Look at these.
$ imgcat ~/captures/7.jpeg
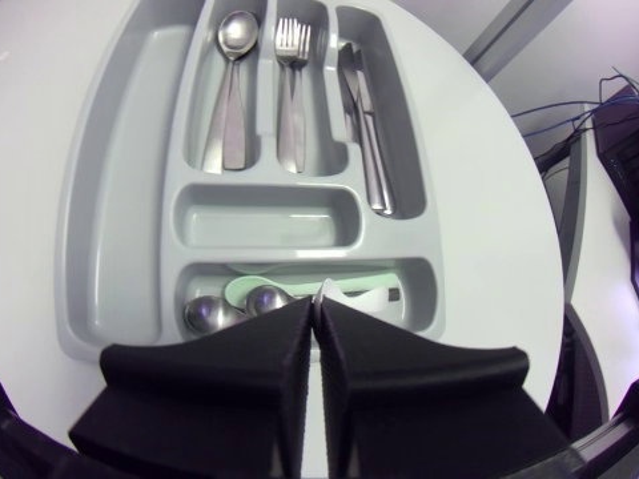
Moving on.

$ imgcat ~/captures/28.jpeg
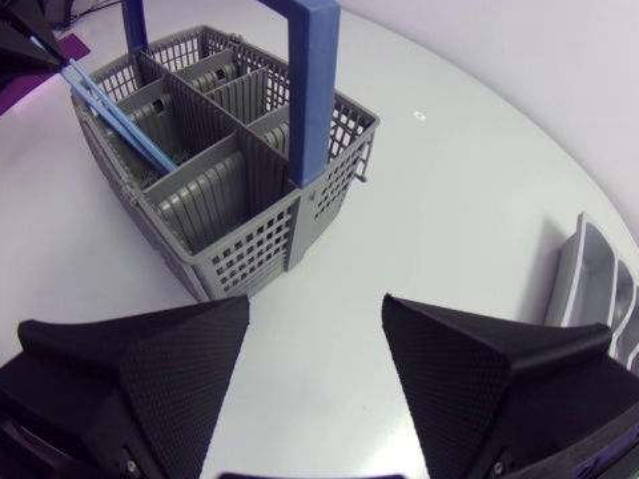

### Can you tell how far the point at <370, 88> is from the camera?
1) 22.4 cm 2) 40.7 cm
2)

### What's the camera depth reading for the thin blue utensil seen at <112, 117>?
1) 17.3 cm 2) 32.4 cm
1)

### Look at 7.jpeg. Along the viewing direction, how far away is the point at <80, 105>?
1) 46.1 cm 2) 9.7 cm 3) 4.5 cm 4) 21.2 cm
4)

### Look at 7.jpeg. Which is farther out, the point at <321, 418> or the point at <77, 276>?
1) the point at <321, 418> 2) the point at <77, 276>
1)

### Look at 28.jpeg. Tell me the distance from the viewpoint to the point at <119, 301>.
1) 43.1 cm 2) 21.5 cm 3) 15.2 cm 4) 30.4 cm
2)

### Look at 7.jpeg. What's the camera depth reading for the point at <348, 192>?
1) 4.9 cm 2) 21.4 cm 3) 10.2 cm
2)

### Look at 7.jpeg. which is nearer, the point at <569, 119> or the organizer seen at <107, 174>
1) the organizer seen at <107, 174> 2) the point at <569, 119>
1)

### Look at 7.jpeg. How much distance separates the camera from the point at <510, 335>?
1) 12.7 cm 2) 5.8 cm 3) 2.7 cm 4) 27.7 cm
4)

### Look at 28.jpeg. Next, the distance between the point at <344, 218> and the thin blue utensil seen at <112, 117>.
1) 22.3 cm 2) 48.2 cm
1)

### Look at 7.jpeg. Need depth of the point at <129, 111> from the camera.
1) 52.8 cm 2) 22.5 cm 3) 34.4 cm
2)

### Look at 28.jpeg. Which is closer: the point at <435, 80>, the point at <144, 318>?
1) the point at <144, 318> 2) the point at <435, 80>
1)

